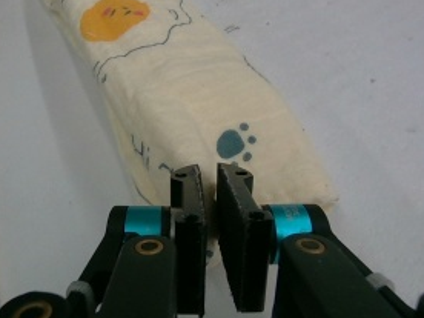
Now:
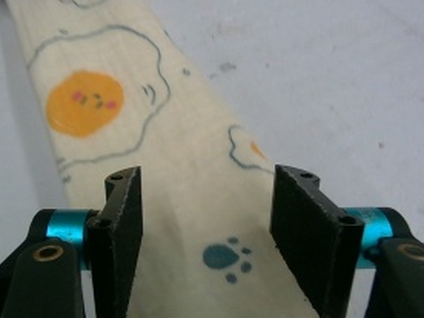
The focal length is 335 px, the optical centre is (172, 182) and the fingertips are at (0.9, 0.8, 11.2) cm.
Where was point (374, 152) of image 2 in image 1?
[366, 87]
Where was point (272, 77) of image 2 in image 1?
[273, 33]
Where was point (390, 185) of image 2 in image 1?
[381, 112]
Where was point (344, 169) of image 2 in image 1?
[339, 102]
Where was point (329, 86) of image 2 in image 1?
[324, 36]
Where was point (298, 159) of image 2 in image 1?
[299, 97]
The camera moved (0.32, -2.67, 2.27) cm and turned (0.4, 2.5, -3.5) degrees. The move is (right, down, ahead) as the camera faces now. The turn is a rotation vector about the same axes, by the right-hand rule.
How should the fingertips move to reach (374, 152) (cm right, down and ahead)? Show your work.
In image 1: (366, 87)
Lens distortion: small
Without the rotation = (366, 87) rotated by (-0.4, -2.5, 3.5) degrees = (352, 103)
Parallax in y = 103 - 152 = -49 px
Pixels from centre = 103 - 182 = -79 px
Depth = (focal length * move down - pixels from centre * move ahead) / parallax = (335 * (-2.67) - (-79) * 2.27) / (-49) = (-894.45 - (-179.33)) / (-49) = -715.12 / (-49) = 14.6 cm
Right of the camera = (x - centre x) * depth / focal length = (374 - 172) * 14.6 / 335 = 8.8 cm
Down from the camera = (y - centre y) * depth / focal length = (152 - 182) * 14.6 / 335 = -1.3 cm
From the fingertips = (right, down, depth) - fingertips = (8.8, -1.3, 14.6) - (0.9, 0.8, 11.2) = (7.9, -2.1, 3.4) cm
Would the fingertips close on that exact spot? no
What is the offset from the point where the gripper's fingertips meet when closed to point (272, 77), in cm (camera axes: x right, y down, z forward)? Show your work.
In image 1: (273, 33)
Lens distortion: small
Without the rotation = (273, 33) rotated by (-0.4, -2.5, 3.5) degrees = (266, 44)
Parallax in y = 44 - 77 = -33 px
Pixels from centre = 44 - 182 = -138 px
Depth = (focal length * move down - pixels from centre * move ahead) / parallax = (335 * (-2.67) - (-138) * 2.27) / (-33) = (-894.45 - (-313.26)) / (-33) = -581.19 / (-33) = 17.6 cm
Right of the camera = (x - centre x) * depth / focal length = (272 - 172) * 17.6 / 335 = 5.3 cm
Down from the camera = (y - centre y) * depth / focal length = (77 - 182) * 17.6 / 335 = -5.5 cm
From the fingertips = (right, down, depth) - fingertips = (5.3, -5.5, 17.6) - (0.9, 0.8, 11.2) = (4.4, -6.3, 6.4) cm
Would the fingertips close on that exact spot? no
